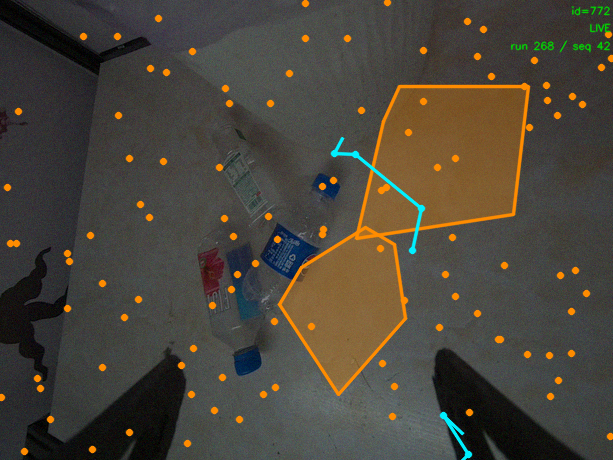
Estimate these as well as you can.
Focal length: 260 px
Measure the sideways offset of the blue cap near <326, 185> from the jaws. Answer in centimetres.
2.4 cm to the right

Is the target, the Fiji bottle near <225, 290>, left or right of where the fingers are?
left

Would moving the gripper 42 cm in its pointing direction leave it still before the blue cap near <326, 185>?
no

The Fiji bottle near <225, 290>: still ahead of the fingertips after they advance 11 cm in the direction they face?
yes

